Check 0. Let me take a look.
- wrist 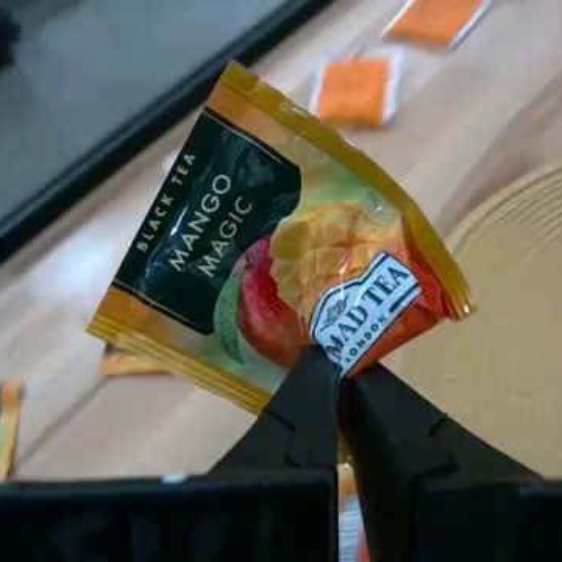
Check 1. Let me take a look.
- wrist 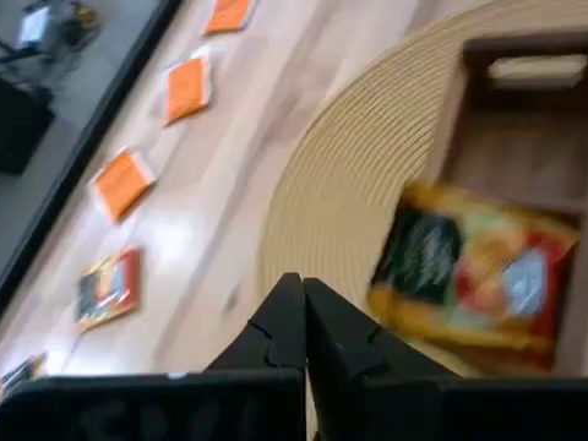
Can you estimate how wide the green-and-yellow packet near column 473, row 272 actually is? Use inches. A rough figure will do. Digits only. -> 3
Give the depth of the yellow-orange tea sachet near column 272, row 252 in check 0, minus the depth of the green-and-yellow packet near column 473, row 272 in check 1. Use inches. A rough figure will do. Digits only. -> -3
